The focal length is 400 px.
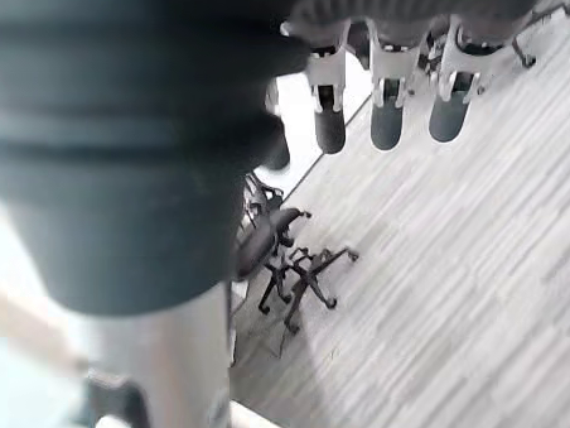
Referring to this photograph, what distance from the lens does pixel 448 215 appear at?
143.9 cm

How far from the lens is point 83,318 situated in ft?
0.256

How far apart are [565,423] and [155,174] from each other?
102.1cm

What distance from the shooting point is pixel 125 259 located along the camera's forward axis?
70mm

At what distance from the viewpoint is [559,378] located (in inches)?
32.37

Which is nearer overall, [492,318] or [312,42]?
[312,42]

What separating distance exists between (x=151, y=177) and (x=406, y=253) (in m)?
1.524

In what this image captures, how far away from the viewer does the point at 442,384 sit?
1.046 m

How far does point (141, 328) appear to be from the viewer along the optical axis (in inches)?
3.09

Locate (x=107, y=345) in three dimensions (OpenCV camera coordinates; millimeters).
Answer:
(-36, 27, 81)

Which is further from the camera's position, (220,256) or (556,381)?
(556,381)

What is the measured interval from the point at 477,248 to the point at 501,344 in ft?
1.153

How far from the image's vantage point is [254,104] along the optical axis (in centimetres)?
6.4

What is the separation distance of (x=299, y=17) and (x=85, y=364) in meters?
0.089

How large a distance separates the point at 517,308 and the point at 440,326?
236 millimetres

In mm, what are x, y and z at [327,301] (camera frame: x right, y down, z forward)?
(187, 386, 1723)

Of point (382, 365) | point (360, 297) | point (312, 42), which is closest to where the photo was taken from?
point (312, 42)

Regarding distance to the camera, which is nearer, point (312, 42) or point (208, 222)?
point (208, 222)

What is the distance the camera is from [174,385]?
0.087 metres

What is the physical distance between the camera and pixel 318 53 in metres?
0.135

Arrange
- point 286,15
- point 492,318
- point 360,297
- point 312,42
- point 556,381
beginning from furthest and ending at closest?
point 360,297
point 492,318
point 556,381
point 312,42
point 286,15

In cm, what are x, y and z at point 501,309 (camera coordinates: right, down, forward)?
(59.3, 26.2, 103.7)

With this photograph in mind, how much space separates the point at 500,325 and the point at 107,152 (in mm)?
1169
